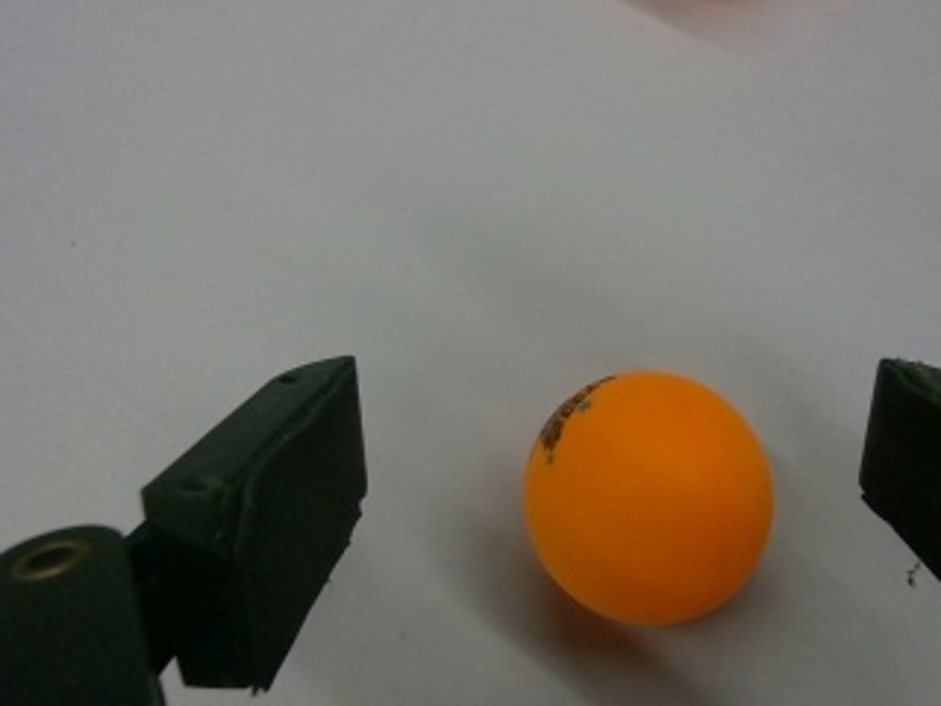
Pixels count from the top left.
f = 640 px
- the orange ball seen at (645, 495) measured width (inches): 1.5
- lens-to-orange ball seen at (645, 495) distance (inches): 3.5
